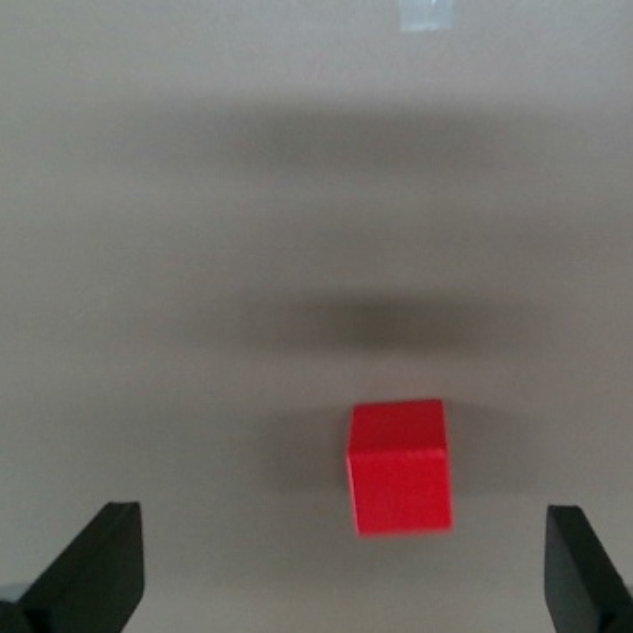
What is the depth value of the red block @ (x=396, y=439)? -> The camera is 33.7 cm from the red block @ (x=396, y=439).
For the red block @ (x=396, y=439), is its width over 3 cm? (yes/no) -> Yes.
